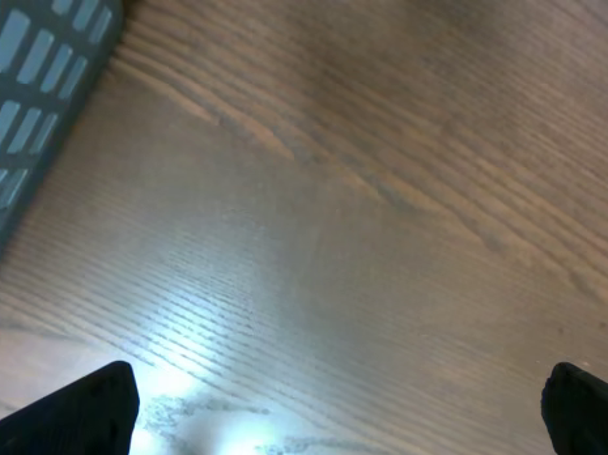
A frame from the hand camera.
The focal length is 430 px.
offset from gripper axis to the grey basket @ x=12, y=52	Left by 140 mm / up by 63 mm.
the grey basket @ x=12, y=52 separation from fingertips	199 mm.
